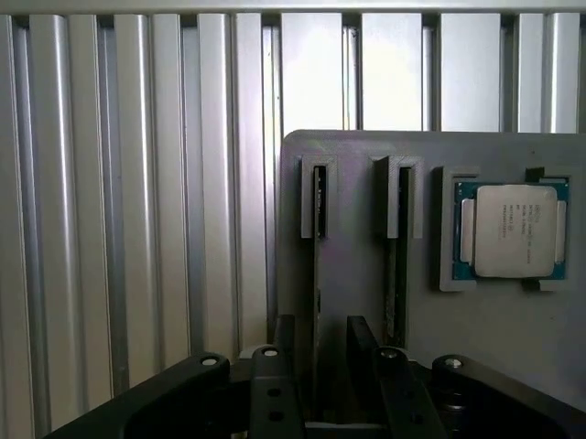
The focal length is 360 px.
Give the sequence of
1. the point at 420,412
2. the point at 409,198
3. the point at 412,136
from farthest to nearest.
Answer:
the point at 412,136 > the point at 409,198 > the point at 420,412

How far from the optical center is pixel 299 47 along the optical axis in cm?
17.8

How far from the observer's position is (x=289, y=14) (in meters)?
0.177

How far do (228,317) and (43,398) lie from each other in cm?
10.4

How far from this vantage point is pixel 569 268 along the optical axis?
16.7 cm

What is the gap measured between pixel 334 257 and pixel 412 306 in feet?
0.150

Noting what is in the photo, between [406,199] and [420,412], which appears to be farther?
[406,199]

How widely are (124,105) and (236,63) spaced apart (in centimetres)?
5.9

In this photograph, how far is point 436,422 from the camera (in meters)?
0.072

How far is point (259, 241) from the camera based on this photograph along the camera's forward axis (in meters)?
0.182

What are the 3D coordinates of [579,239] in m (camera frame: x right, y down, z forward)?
(0.142, 0.008, 0.176)

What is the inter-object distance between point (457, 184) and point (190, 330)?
0.148 metres

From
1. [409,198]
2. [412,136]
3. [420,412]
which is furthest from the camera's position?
[412,136]

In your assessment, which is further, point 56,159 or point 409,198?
point 56,159

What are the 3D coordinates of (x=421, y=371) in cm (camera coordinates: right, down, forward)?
(3.8, 4.3, 10.4)

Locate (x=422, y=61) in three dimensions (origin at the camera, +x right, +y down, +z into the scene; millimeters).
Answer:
(66, -82, 181)

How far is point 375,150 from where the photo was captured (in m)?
0.174

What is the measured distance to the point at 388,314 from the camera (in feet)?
0.563

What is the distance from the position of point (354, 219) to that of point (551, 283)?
96mm

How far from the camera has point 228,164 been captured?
7.11 inches

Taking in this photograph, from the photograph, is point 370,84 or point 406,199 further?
point 370,84

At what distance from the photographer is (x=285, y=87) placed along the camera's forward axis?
17.9 centimetres

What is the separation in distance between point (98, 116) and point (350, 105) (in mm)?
126
